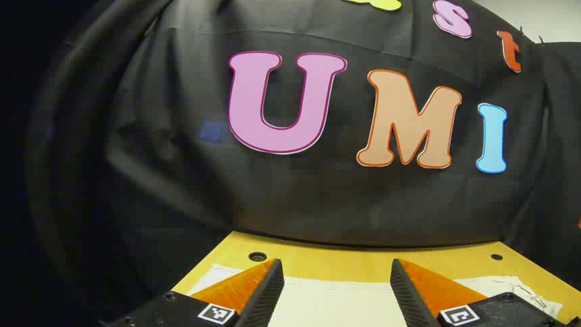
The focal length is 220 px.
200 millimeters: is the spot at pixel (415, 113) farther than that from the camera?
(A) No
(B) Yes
B

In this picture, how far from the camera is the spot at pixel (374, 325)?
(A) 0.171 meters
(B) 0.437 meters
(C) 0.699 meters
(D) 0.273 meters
D

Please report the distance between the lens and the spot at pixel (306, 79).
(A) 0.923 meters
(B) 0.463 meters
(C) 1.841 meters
B

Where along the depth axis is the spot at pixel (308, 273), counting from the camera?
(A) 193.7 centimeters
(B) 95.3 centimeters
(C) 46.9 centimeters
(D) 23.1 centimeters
C

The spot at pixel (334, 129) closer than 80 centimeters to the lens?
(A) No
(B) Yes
B

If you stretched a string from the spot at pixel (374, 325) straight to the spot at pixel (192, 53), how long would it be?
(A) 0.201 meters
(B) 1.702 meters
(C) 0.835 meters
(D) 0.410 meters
C

